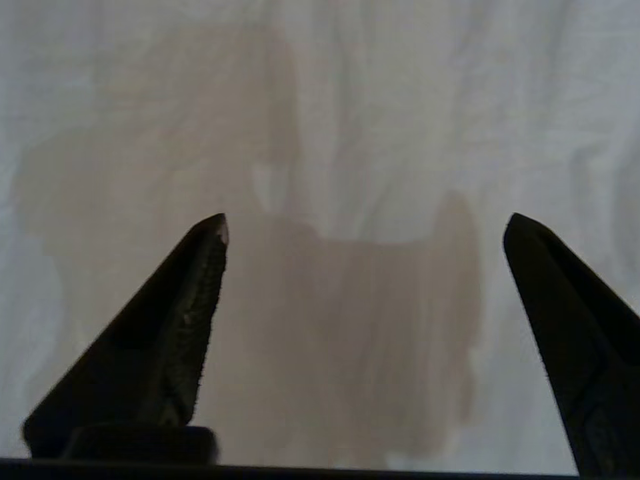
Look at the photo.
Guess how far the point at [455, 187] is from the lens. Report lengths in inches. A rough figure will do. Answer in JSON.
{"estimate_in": 6}
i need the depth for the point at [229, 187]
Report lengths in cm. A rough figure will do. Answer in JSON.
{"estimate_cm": 16}
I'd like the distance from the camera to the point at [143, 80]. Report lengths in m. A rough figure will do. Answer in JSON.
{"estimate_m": 0.16}
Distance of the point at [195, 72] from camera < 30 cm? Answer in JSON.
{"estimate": true}
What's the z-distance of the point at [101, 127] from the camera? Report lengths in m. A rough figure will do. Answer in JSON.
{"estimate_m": 0.17}
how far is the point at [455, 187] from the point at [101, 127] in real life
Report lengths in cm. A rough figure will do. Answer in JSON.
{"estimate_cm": 13}
